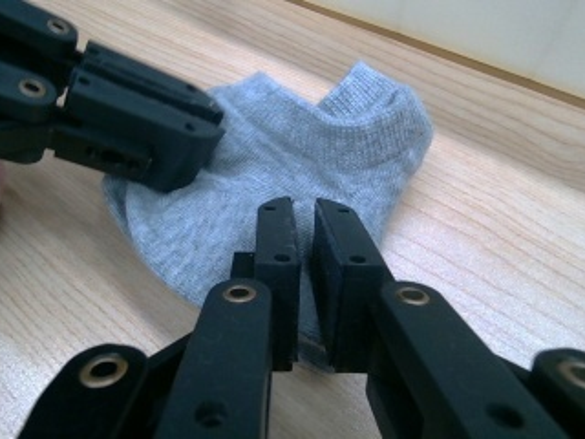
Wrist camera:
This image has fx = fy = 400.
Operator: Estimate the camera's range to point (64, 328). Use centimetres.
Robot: 11 cm.
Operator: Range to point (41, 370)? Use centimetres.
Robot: 10 cm.
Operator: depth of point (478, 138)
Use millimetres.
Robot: 147 mm.
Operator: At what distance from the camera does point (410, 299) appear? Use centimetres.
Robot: 7 cm.
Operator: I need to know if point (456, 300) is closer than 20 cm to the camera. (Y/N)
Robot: Y.
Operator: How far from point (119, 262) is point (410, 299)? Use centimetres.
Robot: 9 cm.
